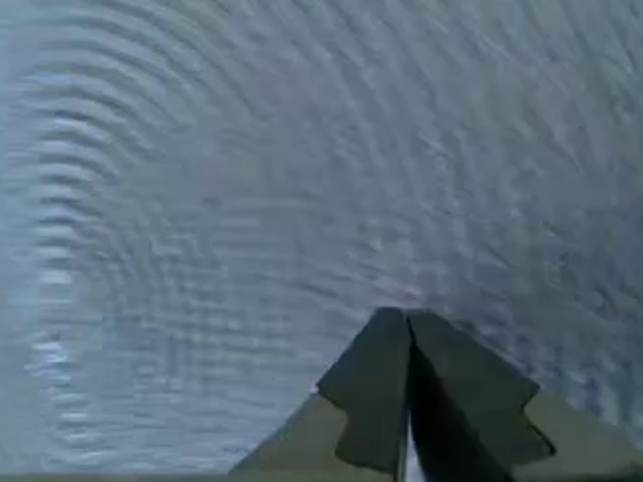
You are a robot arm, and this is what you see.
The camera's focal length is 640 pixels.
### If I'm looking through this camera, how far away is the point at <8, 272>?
0.159 metres

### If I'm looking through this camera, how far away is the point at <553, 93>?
0.094 metres

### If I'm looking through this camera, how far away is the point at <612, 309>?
0.093 metres

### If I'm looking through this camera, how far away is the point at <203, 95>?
0.125 metres

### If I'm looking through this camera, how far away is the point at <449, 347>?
0.088 metres

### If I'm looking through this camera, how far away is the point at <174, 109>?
0.129 metres

